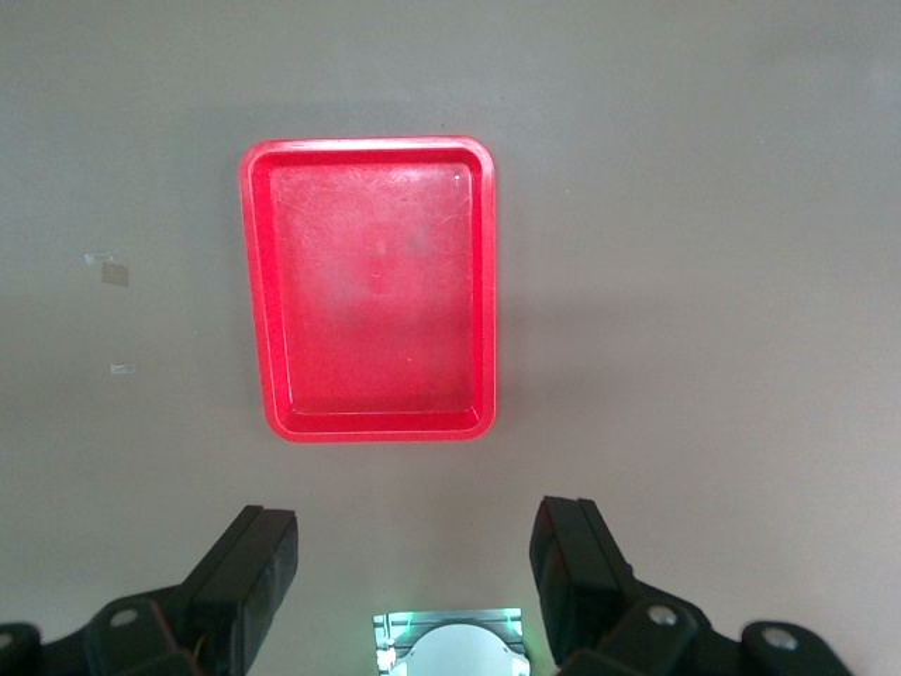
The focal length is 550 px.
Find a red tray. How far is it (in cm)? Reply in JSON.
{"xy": [370, 231], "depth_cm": 59.9}
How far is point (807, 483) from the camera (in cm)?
67.1
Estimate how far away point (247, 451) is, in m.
0.668
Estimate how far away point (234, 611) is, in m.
0.168
